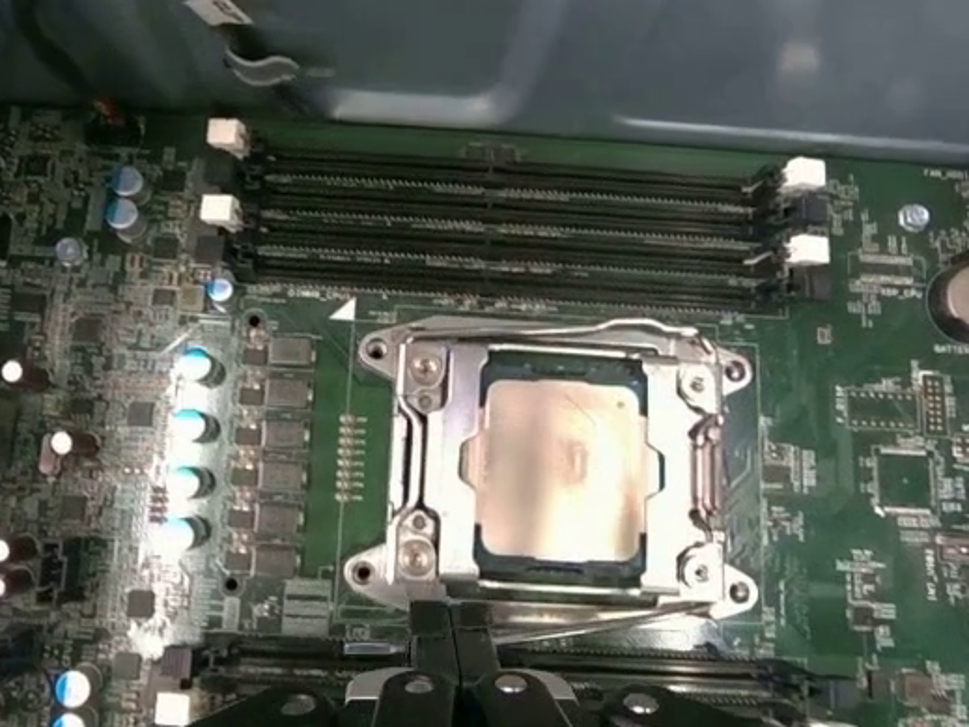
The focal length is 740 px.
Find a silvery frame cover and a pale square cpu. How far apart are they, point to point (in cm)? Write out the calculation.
Silvery frame cover: pixel (424, 456), depth ≈ 18.3 cm
Pale square cpu: pixel (564, 456), depth ≈ 18.1 cm
Offset in the image plane ≈ 3.4 cm
Depth offset = 18.3 − 18.1 = 0.2 cm
Total distance = √(offset in the image plane² + depth offset²) = √(3.4² + 0.2²) = 3.4 cm
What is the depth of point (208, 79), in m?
0.189
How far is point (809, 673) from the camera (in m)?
0.170
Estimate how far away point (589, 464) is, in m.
0.181
